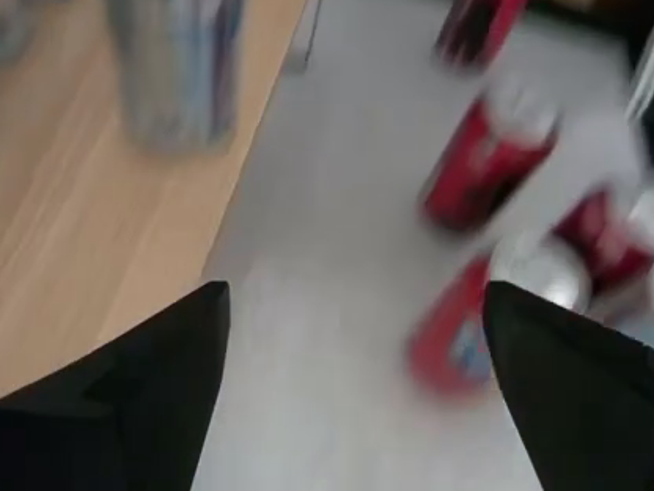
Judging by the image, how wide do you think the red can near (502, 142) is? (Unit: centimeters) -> 5.7 cm
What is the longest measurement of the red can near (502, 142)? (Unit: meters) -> 0.114 m
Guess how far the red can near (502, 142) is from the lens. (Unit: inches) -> 13.1 in
